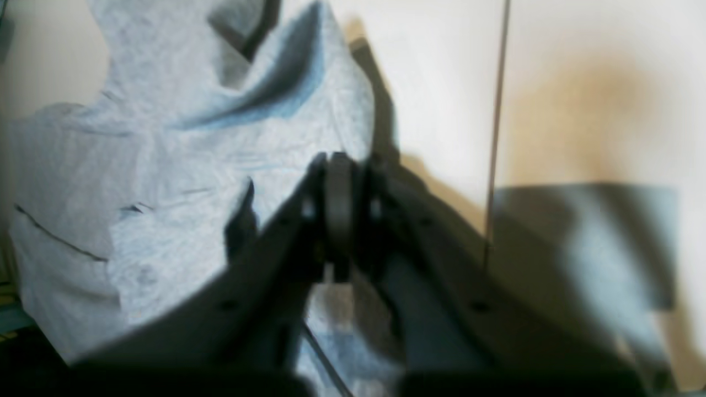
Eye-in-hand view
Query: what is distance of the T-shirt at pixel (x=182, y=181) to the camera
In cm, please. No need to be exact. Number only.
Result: 17
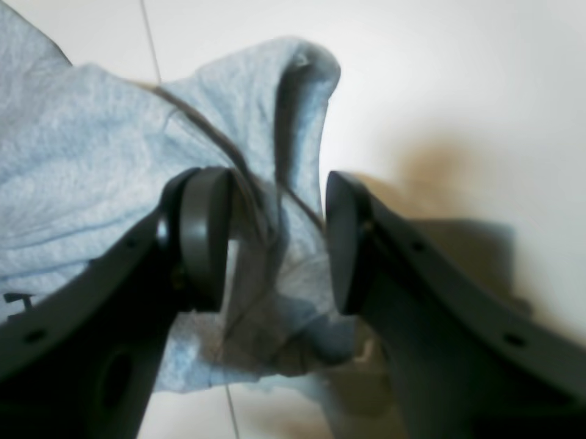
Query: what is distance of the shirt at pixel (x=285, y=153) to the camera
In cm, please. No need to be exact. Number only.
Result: 12
